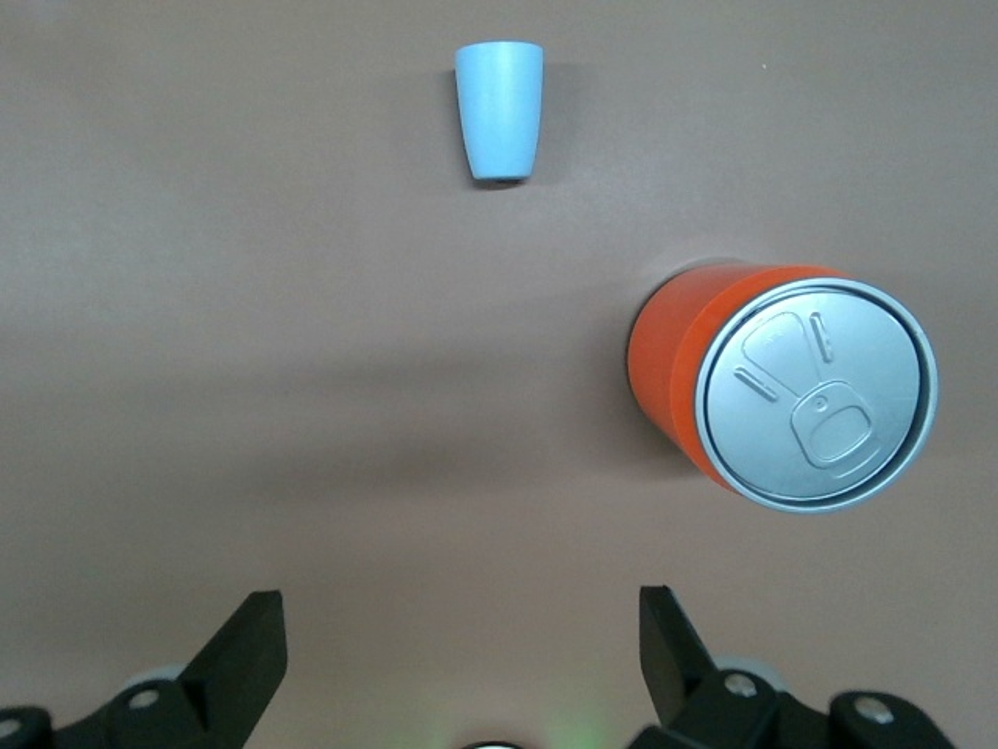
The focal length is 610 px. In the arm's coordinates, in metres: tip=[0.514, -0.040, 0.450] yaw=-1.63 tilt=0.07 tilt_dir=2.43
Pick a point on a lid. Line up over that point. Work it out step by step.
Lid: pixel (819, 383)
Going straight down, the gripper lands at: (507, 357)
Error right in the image ≈ 0.218 m
Error up in the image ≈ 0.010 m, after correcting for the viewing angle (in raw pixels, the point is below the landing spot)
Image right, in the arm's axes = (cos(yaw), sin(yaw)) = (cos(-1.63), sin(-1.63)) = (-0.059, -0.998)
Image up, in the arm's axes = (-sin(yaw), cos(yaw)) = (0.998, -0.059)
Move = error right · image right + error up · image up = 0.218 · (-0.059, -0.998) + 0.010 · (0.998, -0.059) = (-0.003, -0.218) m
Goal = tip + move = (0.514, -0.040) + (-0.003, -0.218) = (0.511, -0.258) m
Length of the move = √((-0.003)² + (-0.218)²) = 0.218 m
Lined up to begin with (within 0.02 m)? 0.218 ≥ 0.02, so no
